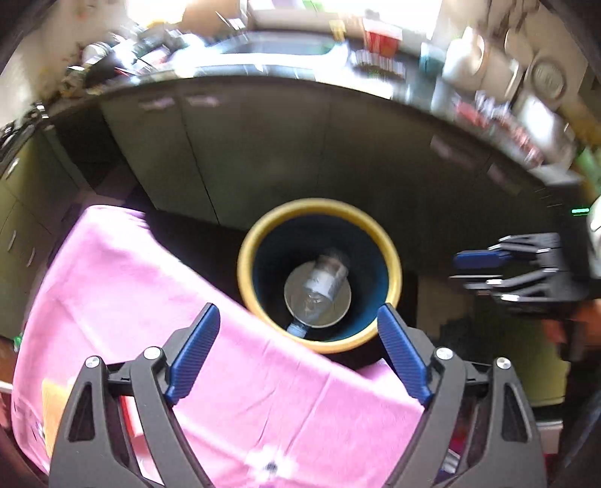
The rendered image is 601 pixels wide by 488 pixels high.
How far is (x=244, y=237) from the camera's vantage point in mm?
1007

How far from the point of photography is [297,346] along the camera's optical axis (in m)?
0.215

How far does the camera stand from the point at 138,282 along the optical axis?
230 mm

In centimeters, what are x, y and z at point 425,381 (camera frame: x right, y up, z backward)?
(4.4, -4.6, -6.1)

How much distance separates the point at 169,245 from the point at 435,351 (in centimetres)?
111.0

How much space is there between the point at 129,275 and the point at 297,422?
0.256 metres

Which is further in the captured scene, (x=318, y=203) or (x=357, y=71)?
(x=357, y=71)

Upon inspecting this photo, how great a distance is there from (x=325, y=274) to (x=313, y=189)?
0.358 meters

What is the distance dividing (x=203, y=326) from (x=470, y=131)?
579 mm

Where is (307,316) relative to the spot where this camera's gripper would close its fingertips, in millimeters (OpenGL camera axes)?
(16, -89, -269)

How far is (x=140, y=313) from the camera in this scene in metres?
0.214

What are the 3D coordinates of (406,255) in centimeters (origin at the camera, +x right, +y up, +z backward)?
(44.4, -3.4, -87.2)

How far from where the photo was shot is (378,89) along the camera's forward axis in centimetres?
36.1

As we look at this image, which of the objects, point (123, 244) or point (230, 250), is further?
point (230, 250)

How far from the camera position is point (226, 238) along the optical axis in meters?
1.002

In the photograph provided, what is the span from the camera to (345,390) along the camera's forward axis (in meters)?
0.195

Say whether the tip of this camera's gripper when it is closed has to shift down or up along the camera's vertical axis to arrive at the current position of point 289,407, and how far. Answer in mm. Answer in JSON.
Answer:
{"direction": "down", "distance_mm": 120}

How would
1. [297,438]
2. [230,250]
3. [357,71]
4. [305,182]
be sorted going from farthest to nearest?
1. [230,250]
2. [305,182]
3. [357,71]
4. [297,438]

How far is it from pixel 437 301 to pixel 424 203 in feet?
1.986

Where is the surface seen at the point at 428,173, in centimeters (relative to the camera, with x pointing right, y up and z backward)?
(33.6, 18.9, -50.6)

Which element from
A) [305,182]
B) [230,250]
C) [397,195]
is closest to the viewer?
[397,195]

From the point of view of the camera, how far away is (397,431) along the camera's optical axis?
17.0 cm

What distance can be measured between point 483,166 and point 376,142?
29.4cm

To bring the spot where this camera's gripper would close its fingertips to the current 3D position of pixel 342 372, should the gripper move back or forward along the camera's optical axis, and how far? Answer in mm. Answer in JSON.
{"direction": "forward", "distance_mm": 73}

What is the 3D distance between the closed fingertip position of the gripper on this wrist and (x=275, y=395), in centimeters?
12.5

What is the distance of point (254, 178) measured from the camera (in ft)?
2.293

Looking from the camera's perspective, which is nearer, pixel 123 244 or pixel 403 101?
pixel 123 244
